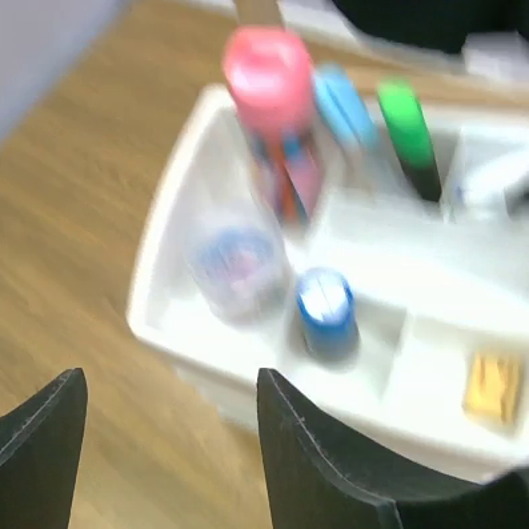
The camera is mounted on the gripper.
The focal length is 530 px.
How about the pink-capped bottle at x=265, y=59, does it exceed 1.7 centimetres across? Yes.
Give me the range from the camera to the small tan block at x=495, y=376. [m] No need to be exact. About 0.27 metres.
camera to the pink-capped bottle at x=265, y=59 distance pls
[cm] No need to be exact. About 25 centimetres.
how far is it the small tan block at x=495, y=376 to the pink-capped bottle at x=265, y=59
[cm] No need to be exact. About 20 centimetres.
